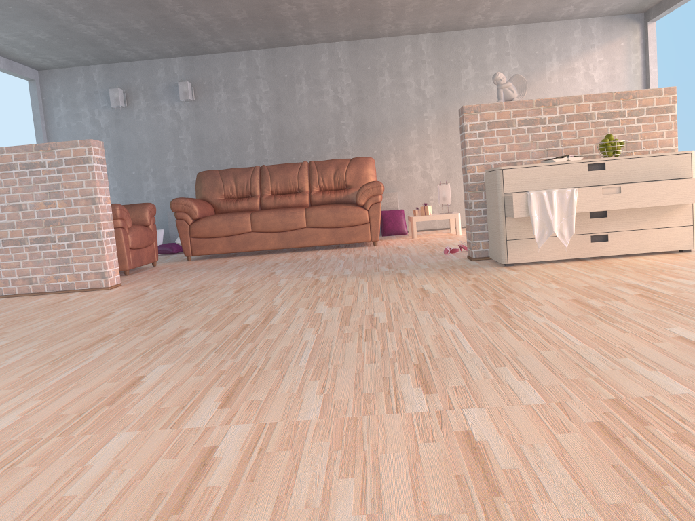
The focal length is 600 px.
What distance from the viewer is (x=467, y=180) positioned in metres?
4.11

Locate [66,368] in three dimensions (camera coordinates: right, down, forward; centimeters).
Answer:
(-97, 37, 207)

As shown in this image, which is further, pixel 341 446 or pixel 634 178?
pixel 634 178

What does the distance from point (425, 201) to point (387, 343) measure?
19.3 feet

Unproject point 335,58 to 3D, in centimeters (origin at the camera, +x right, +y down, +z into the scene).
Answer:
(-15, -255, 761)

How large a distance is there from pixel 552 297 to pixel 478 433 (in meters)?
1.52

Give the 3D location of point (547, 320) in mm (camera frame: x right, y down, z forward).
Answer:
(723, 217, 2176)

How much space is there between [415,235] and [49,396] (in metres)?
5.23

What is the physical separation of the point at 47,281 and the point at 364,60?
4.87m

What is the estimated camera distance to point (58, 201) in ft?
13.8

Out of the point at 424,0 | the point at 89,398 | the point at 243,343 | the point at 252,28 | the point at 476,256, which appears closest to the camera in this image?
the point at 89,398

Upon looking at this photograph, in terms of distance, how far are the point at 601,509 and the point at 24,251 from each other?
4308 mm

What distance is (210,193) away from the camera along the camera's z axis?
6.78m

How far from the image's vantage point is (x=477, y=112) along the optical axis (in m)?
4.05

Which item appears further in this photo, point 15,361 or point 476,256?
point 476,256

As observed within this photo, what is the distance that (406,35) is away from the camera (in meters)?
7.54

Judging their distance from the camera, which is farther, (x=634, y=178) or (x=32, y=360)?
(x=634, y=178)

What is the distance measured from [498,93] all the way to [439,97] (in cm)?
362

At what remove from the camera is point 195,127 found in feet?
25.4

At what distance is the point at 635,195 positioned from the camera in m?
3.42

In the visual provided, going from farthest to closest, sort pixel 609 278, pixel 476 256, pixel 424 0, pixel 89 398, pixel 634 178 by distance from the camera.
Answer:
pixel 424 0 → pixel 476 256 → pixel 634 178 → pixel 609 278 → pixel 89 398

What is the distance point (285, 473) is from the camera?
112 centimetres

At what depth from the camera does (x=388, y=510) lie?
956mm
